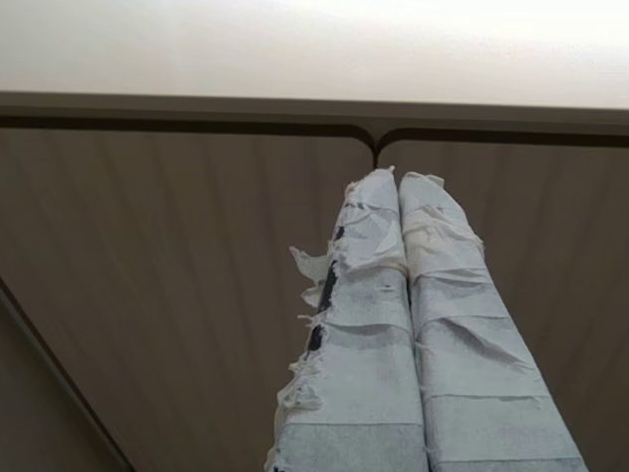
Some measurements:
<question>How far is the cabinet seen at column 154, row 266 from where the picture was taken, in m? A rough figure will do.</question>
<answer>0.70 meters</answer>
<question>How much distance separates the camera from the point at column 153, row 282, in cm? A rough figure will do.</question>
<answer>72 centimeters</answer>
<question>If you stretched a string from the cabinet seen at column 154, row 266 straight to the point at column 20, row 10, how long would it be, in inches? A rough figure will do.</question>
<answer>11 inches</answer>
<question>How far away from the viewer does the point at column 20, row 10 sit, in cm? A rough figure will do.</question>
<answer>62 centimeters</answer>
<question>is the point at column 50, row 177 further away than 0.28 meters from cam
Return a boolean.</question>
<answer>true</answer>
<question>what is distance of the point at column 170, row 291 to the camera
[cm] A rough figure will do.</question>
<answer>74 centimeters</answer>
